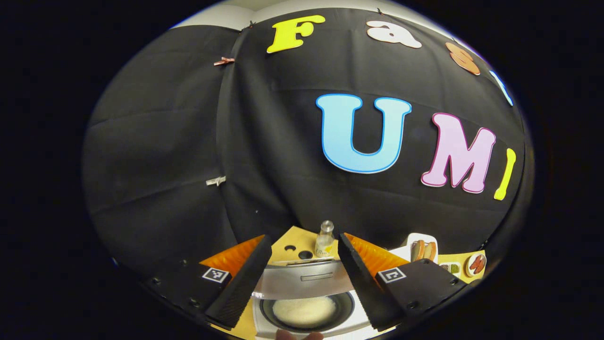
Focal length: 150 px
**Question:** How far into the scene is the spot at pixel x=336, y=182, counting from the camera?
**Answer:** Roughly 55.2 centimetres from the viewpoint.

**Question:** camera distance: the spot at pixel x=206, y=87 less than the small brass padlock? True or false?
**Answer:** I don't see the small brass padlock anywhere in the frame.

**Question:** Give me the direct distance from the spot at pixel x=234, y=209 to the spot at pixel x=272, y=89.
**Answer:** ~73.6 centimetres

